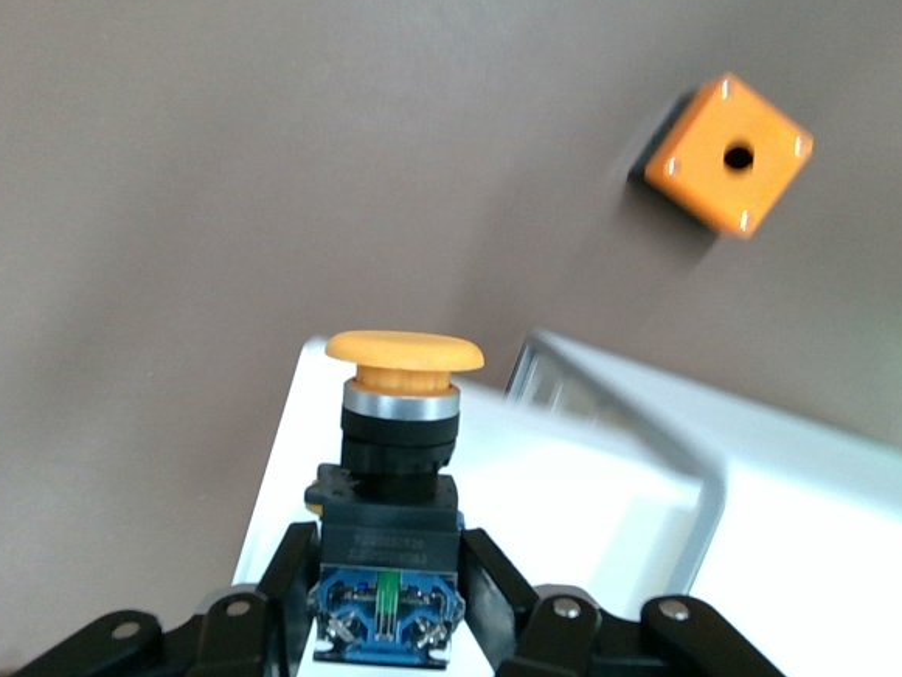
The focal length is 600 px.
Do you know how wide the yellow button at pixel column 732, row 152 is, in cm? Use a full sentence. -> In reality, the yellow button at pixel column 732, row 152 is 9 cm wide.
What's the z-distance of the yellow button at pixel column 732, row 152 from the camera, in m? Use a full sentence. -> From the viewpoint of this photo, the yellow button at pixel column 732, row 152 is 0.41 m away.
